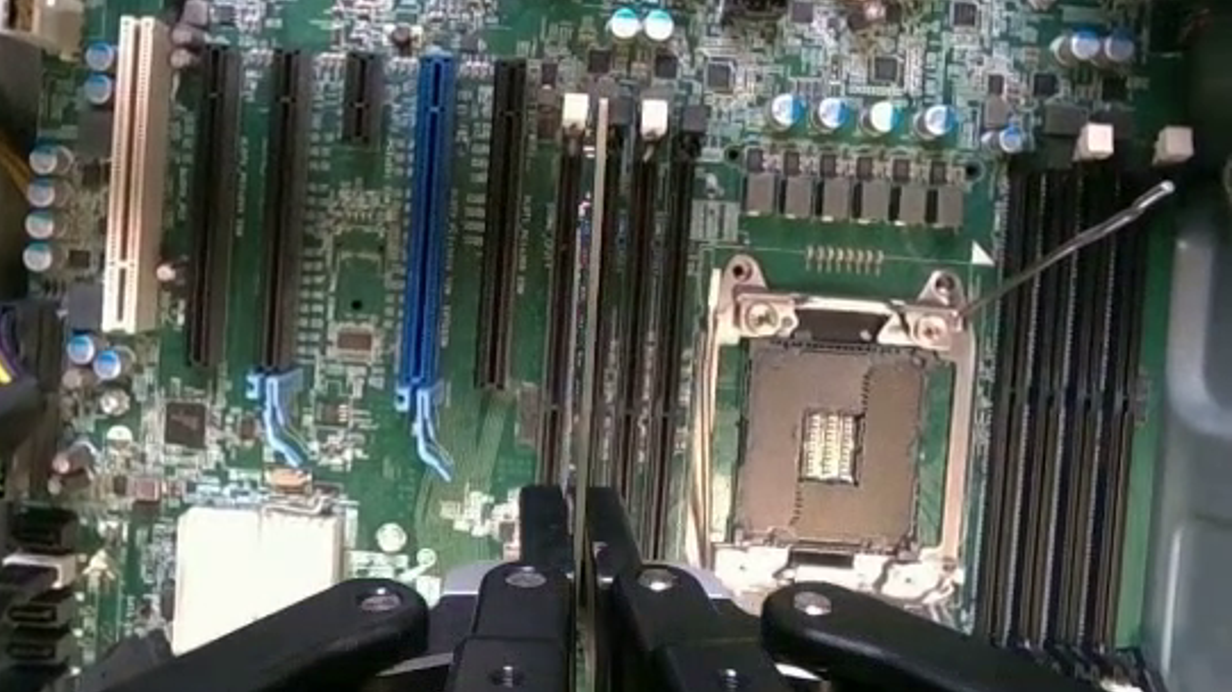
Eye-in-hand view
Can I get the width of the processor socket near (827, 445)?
48 mm
